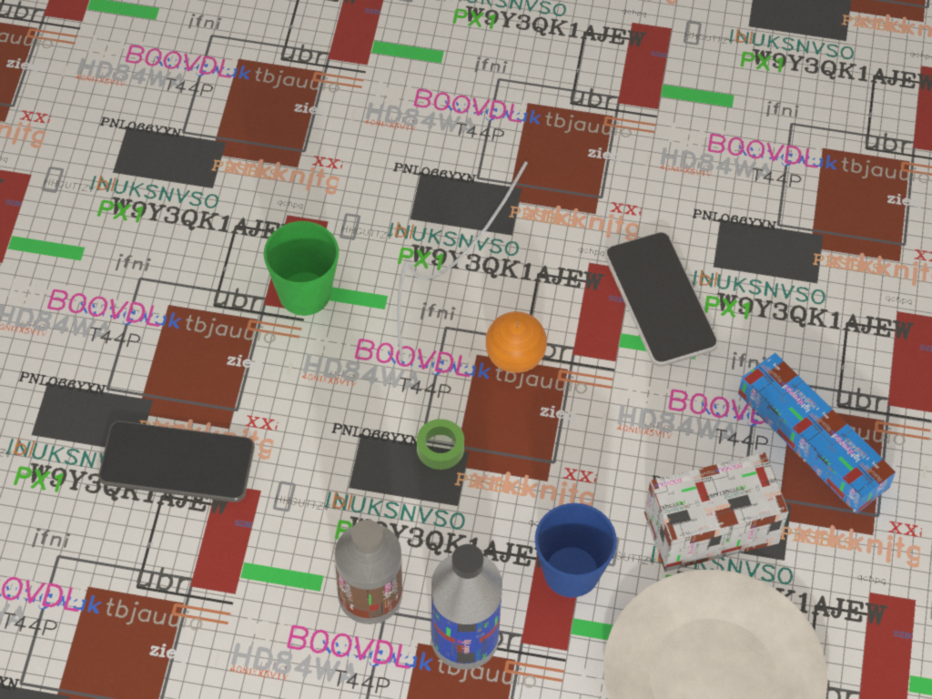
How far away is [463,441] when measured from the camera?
240.8 centimetres

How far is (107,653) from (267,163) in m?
0.610

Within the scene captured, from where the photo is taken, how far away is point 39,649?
230.5 centimetres

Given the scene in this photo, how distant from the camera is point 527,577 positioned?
7.717 ft

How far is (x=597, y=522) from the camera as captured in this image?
2.318 meters

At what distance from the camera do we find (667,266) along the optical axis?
2534 mm

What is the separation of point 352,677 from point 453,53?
2.572 ft

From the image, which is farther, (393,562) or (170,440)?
(170,440)

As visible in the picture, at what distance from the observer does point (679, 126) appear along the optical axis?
103.94 inches

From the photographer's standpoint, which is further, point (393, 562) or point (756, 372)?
point (756, 372)

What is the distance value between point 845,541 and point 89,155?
3.098ft

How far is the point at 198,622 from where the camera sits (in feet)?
7.618

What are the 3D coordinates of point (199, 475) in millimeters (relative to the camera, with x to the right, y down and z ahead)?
(-276, 131, 2396)

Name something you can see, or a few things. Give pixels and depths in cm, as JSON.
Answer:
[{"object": "box", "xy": [816, 432], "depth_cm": 239.8}, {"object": "cup", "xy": [574, 548], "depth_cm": 236.5}]

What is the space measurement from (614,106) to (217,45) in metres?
0.468

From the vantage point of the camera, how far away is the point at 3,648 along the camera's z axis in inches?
90.73

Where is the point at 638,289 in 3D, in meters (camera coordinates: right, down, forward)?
(0.188, -0.065, 2.518)
